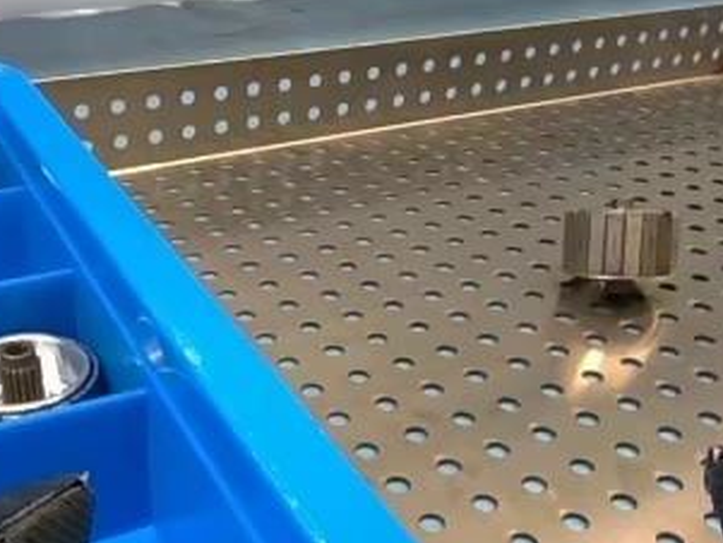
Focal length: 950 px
The photo places pixel 548,469 at a depth of 10.0 inches.
The vector from pixel 505,503 to pixel 551,440 has a length of 1.3 inches.
The distance from the camera to pixel 505,503 comes out to 9.4 inches.
Between pixel 195,301 and pixel 171,390, the distance is 0.7 inches.
The distance from the camera to pixel 275,181 comes out to 16.0 inches.
